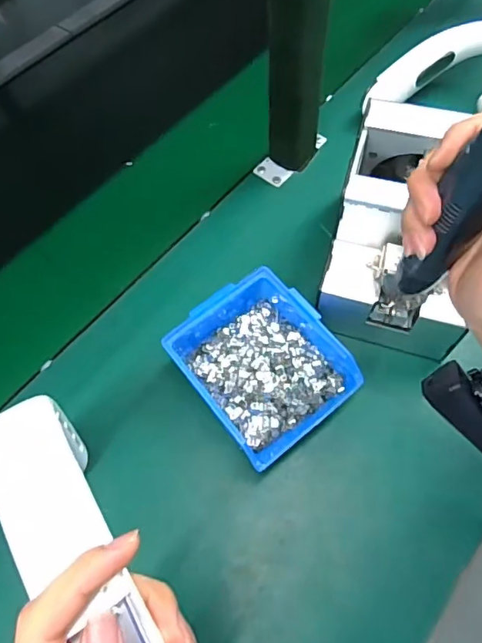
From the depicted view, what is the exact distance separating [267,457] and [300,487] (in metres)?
0.052

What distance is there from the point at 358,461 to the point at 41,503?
286 millimetres

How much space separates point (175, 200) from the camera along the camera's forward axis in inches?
24.84

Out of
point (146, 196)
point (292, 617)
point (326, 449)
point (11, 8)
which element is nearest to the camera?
point (292, 617)

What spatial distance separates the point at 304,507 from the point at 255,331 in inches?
6.18

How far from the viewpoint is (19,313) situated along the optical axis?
59.3cm

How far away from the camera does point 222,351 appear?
47.9 centimetres

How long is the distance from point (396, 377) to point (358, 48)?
0.717 metres

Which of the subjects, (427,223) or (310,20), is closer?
(427,223)

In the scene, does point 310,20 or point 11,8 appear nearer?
point 310,20

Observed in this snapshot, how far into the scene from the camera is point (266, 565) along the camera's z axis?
0.425 metres

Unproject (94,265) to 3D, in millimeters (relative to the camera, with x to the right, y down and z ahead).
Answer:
(-184, -71, 609)

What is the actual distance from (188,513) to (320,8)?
1.501ft

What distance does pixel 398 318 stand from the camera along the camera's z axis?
443 mm

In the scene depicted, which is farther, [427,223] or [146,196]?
[146,196]

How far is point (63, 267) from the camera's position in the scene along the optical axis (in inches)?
23.40

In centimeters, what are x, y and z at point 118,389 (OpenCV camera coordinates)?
(-11.8, 6.4, 48.3)

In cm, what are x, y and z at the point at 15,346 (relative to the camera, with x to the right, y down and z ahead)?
(-27.5, 2.9, 60.4)

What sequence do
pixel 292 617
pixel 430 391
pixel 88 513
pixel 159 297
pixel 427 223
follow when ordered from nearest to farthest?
1. pixel 88 513
2. pixel 427 223
3. pixel 430 391
4. pixel 292 617
5. pixel 159 297

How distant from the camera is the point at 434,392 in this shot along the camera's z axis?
36.2 cm

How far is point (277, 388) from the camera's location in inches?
17.88

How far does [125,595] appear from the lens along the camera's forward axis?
251 millimetres

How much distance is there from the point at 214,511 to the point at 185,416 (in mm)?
84
